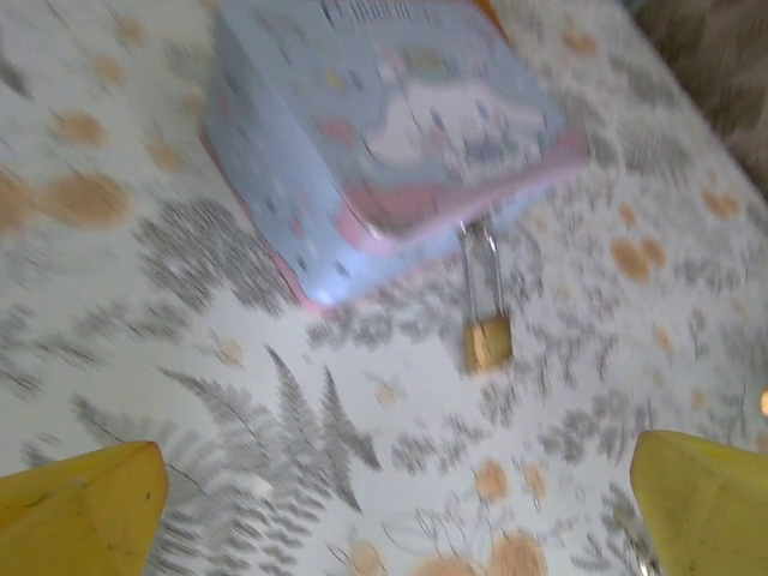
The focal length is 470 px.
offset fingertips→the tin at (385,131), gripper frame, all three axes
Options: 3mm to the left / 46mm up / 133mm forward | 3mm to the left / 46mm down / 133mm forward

3mm to the left / 46mm up / 133mm forward

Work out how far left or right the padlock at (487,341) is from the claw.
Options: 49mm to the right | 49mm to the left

49mm to the right

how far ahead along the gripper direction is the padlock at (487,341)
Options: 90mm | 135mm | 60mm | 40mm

135mm

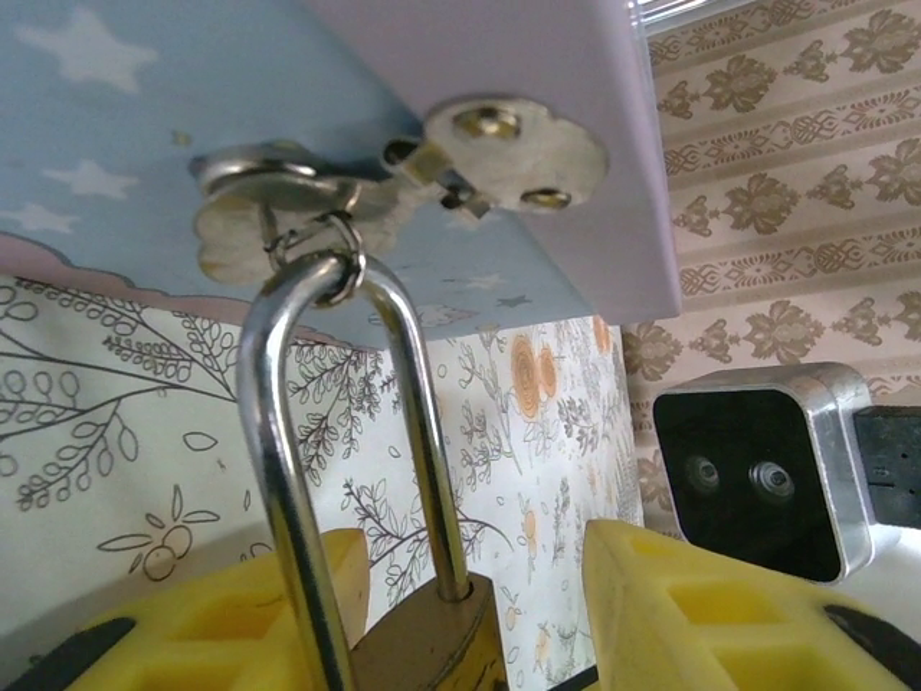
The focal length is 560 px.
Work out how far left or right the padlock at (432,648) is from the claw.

6mm to the left

